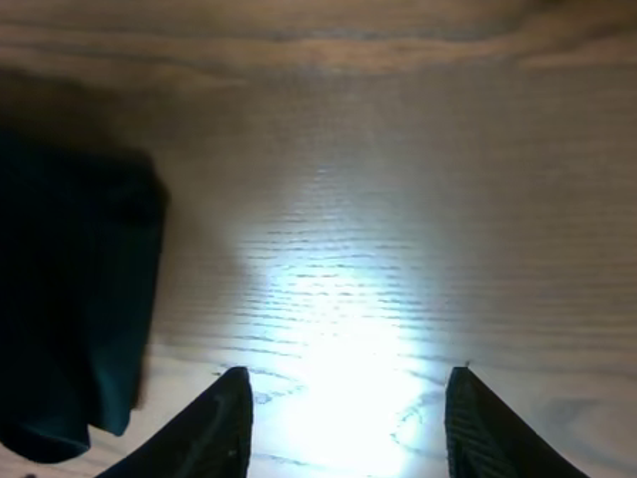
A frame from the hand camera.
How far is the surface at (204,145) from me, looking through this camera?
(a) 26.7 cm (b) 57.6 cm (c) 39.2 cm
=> (a)
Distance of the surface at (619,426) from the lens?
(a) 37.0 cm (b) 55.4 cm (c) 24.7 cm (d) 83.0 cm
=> (c)
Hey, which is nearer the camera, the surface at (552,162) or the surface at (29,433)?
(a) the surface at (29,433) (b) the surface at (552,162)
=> (b)
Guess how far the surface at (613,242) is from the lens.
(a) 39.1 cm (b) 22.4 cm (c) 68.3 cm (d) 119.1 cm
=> (b)
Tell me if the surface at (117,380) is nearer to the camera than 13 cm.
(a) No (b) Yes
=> (a)
